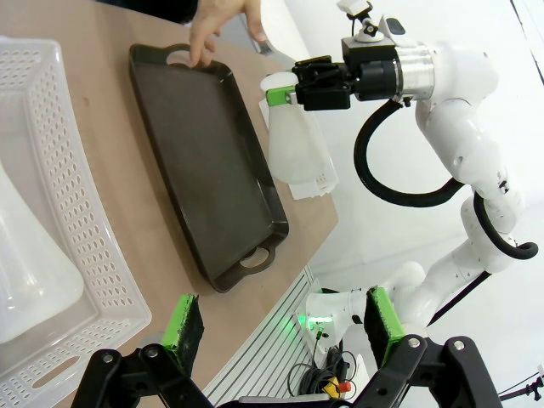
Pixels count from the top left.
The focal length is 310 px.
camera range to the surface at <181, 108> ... 48 centimeters
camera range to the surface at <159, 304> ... 35 centimeters
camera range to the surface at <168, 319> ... 35 centimeters
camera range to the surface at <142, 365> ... 9 centimeters
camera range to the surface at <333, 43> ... 141 centimeters
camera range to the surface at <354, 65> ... 35 centimeters
